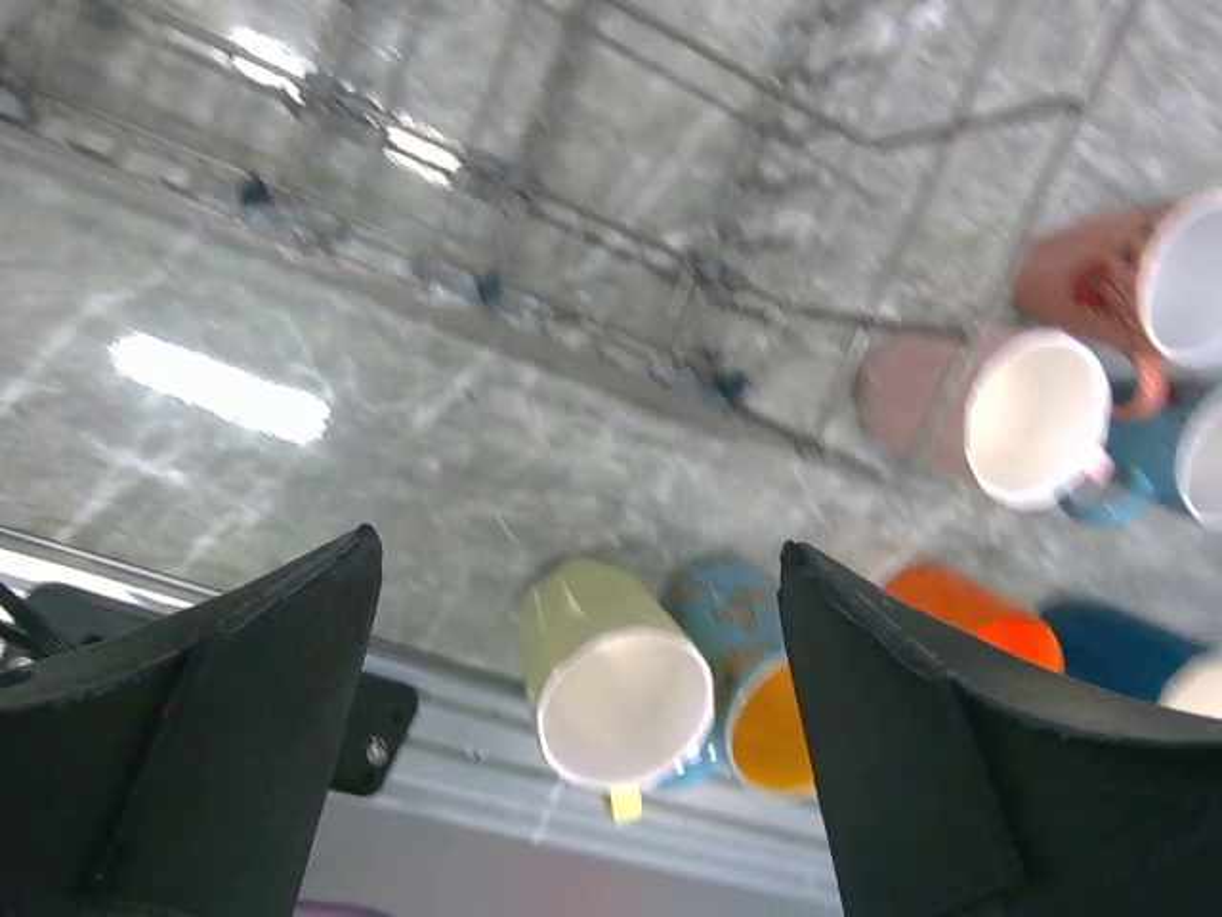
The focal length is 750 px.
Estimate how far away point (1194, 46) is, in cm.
45.1
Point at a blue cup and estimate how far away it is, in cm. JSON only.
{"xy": [722, 600], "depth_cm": 40.8}
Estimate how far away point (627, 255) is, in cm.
39.4
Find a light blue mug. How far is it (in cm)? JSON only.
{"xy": [1169, 453], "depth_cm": 40.1}
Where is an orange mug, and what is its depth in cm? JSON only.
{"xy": [936, 591], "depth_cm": 45.6}
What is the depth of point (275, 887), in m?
0.105
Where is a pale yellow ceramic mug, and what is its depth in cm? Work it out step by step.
Location: (617, 679)
Endpoints: (537, 729), (673, 621)
Apparent span = √((673 − 537)² + (729 − 621)²) = 174 px
Physical span ≈ 7.6 cm
Distance = focal length × physical span / apparent span = 750 × 7.6 / 174 = 32.8 cm
